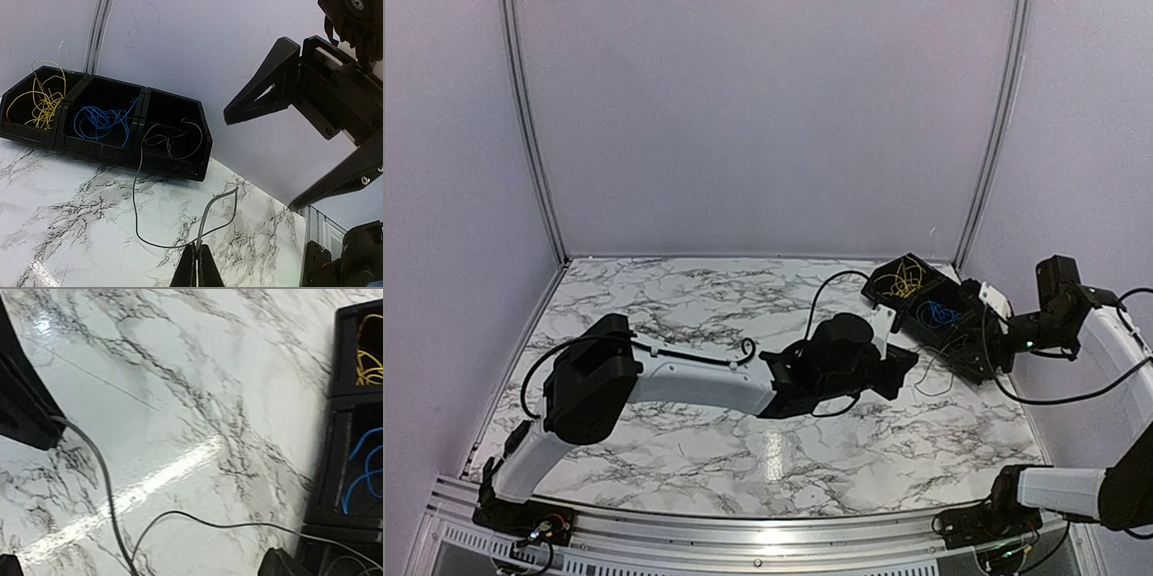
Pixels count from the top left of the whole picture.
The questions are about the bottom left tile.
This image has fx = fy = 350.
Compared with the jaws, is the bin at column 354, row 388 on the left or the right?
a) left
b) right
b
remaining TCP advance to the bin at column 354, row 388?
a) 0.195 meters
b) 0.423 meters
a
